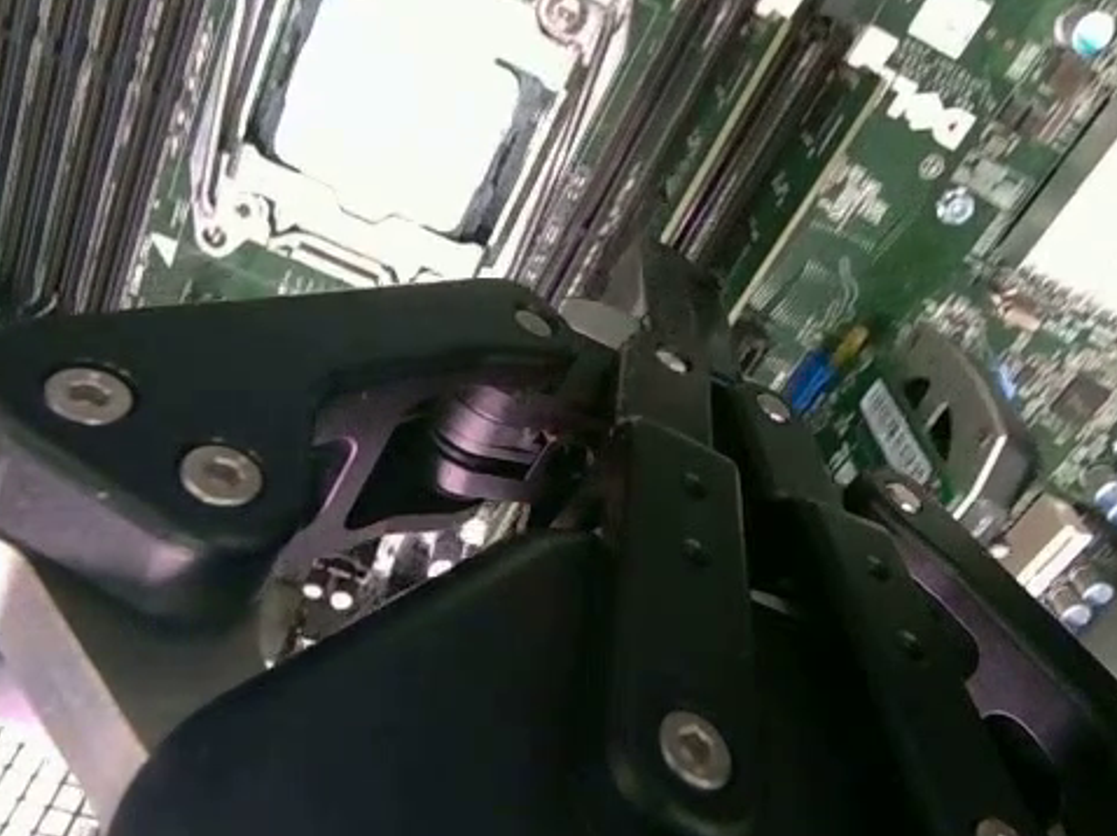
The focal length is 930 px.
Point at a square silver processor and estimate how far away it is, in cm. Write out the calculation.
Location: (414, 71)
Endpoints: (240, 3), (570, 157)
Span in the image = √((570 - 240)² + (157 - 3)²) = 364 px
Physical span ≈ 7.4 cm
Depth = focal length · physical span / span in the image = 930 · 7.4 / 364 = 18.9 cm
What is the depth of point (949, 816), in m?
0.067
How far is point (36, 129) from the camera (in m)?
0.198
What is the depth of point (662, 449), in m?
0.099
